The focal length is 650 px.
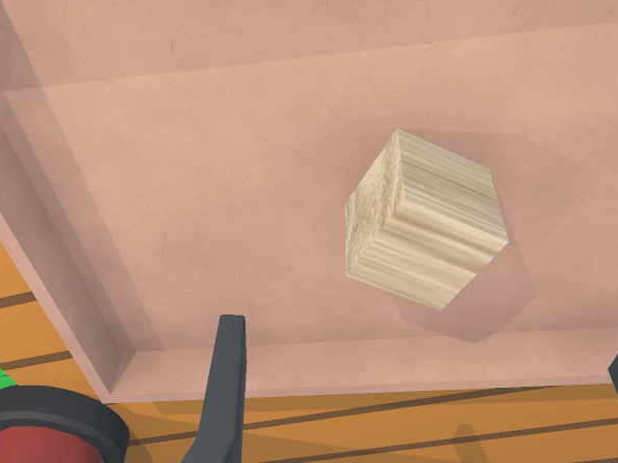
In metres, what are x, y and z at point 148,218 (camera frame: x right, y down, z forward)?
(-0.068, -0.006, 0.275)

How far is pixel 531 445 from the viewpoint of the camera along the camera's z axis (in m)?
0.395

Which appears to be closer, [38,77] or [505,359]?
[38,77]

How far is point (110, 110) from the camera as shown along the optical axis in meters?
0.240

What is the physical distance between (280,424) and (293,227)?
163mm

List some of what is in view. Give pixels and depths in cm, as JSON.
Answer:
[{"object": "cube", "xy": [422, 222], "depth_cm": 21.8}, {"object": "tray", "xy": [260, 145], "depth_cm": 24.8}]

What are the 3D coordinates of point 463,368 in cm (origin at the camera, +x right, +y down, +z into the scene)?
(7.2, 6.4, 30.7)

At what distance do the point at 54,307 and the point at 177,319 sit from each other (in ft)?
0.207

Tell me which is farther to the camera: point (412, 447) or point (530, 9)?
point (412, 447)

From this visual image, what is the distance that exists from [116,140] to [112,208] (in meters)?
0.035

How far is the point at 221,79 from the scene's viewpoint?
230mm

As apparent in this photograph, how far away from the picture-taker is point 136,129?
24.5 cm

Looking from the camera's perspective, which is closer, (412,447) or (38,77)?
(38,77)

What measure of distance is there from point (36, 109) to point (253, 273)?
114mm

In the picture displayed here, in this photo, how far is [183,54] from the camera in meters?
0.224

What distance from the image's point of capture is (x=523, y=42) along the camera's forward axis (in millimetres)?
217

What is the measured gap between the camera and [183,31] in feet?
0.716

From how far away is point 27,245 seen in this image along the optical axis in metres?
0.257
